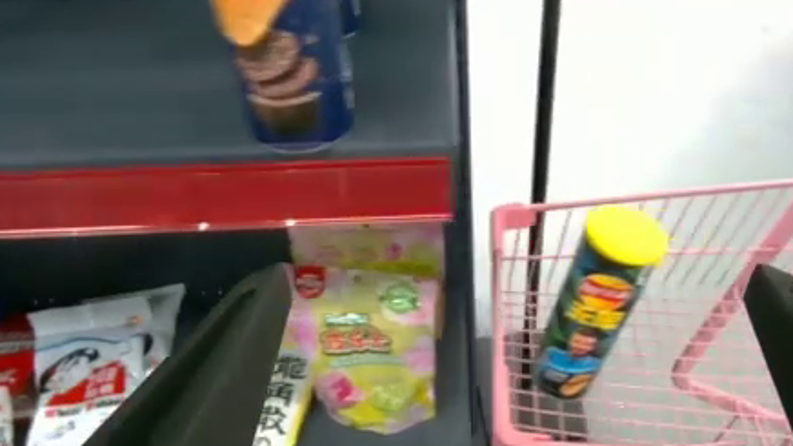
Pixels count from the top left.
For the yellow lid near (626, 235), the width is 0.068 m.
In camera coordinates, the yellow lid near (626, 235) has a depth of 0.494 m.
